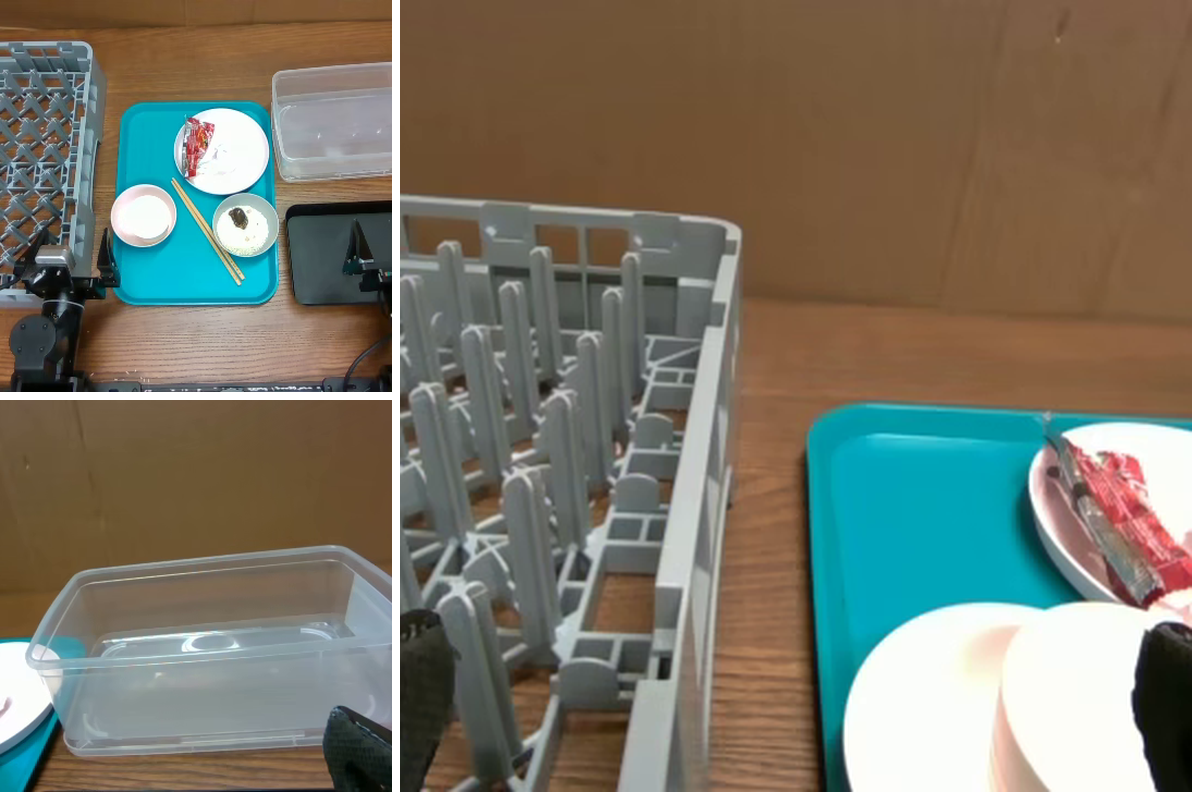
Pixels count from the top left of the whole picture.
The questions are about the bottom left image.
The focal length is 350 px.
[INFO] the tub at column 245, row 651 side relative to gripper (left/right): right
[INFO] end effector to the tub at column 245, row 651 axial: 0.140m
